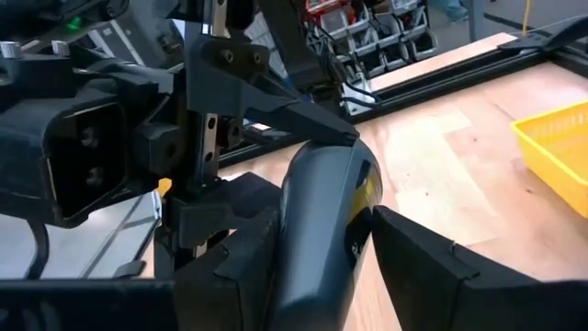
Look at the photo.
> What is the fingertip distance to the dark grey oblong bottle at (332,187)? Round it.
Approx. 1 centimeter.
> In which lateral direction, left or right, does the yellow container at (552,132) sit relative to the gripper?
Right.
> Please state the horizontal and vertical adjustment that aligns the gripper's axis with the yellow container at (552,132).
Move the gripper 26.8 centimeters to the right and 2.1 centimeters down.
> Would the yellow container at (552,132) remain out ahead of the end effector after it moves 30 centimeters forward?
No.
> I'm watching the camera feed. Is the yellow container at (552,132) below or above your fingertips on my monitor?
The yellow container at (552,132) appears above the fingertips in the photo.
